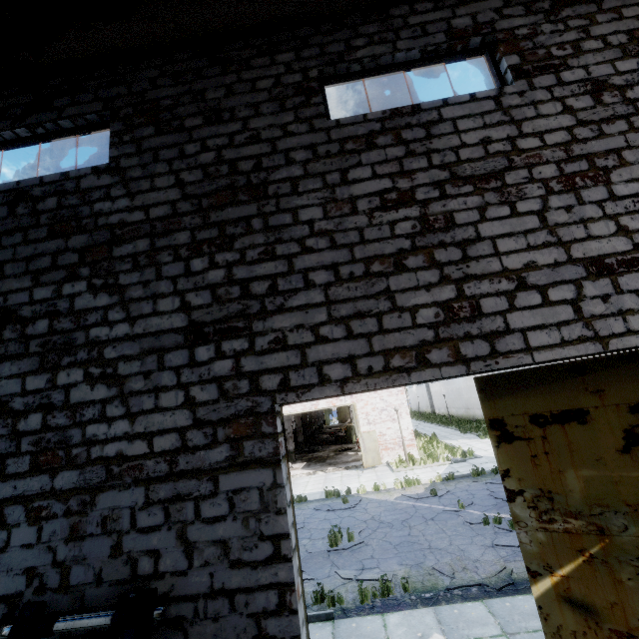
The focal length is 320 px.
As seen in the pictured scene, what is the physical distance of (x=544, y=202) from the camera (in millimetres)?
4336

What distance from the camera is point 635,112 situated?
4.57 meters

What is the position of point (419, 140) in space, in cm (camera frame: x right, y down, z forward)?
(149, -266, 474)

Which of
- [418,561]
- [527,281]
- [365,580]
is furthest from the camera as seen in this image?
[418,561]

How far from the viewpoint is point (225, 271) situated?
4453mm

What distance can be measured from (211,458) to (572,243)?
5.33 meters

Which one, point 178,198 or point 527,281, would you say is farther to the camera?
point 178,198

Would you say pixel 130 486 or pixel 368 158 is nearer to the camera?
pixel 130 486

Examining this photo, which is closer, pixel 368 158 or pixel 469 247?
pixel 469 247

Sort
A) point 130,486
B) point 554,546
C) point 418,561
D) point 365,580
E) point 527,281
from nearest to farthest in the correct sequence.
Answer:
point 130,486 → point 527,281 → point 554,546 → point 365,580 → point 418,561

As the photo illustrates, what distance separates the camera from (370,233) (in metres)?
4.43

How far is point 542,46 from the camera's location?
4992mm

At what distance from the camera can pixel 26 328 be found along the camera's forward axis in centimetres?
447

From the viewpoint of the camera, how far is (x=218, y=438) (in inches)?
153

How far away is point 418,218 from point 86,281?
15.8 feet

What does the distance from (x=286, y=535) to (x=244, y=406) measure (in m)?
1.50

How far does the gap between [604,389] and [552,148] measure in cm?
350

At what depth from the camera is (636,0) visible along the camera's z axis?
5.07m

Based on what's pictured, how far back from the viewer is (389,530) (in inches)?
408

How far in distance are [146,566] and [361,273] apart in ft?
14.1

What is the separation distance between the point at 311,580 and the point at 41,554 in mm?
6619

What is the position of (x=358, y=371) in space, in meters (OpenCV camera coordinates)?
(0.49, 0.65, 3.97)

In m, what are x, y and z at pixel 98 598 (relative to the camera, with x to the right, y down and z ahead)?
(-2.47, 3.12, 3.57)
